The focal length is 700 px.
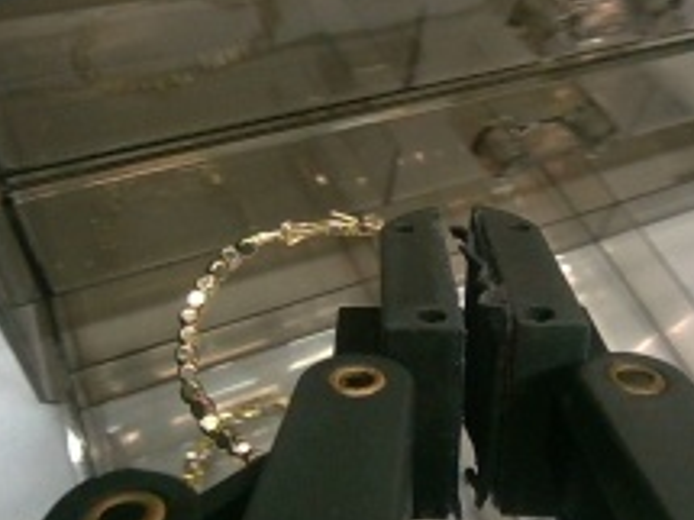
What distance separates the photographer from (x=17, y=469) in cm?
15.8

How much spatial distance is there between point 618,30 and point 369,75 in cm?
5.0

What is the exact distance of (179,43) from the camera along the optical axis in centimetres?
10.6

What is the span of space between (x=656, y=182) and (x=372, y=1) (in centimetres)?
14.9

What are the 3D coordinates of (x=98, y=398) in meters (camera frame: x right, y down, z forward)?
(-0.057, 0.032, 0.166)

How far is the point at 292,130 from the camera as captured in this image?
0.129 m

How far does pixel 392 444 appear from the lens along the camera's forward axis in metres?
0.064

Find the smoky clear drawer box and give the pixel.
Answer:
(382, 66)

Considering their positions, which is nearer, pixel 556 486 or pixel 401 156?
pixel 556 486

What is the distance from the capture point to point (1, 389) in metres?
0.169

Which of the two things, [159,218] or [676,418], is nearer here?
[676,418]

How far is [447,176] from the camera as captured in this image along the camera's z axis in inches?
6.16

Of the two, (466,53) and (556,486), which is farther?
(466,53)

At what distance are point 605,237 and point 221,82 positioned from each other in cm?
13.8

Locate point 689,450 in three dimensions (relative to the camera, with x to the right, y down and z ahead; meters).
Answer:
(0.031, 0.017, 0.061)

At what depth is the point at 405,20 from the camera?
0.395 ft

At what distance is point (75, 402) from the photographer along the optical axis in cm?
16.6
